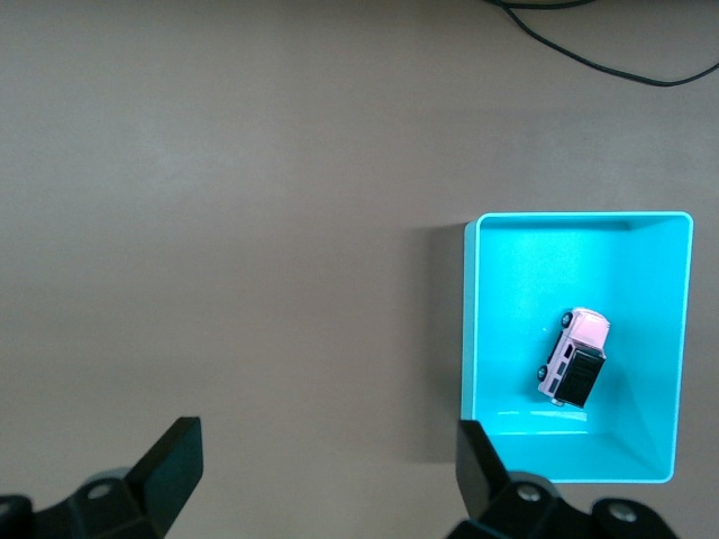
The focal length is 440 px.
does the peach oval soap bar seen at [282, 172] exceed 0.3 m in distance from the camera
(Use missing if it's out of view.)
missing
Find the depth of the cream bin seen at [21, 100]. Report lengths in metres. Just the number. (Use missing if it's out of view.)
missing
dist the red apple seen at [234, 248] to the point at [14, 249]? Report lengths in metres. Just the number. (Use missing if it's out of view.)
missing
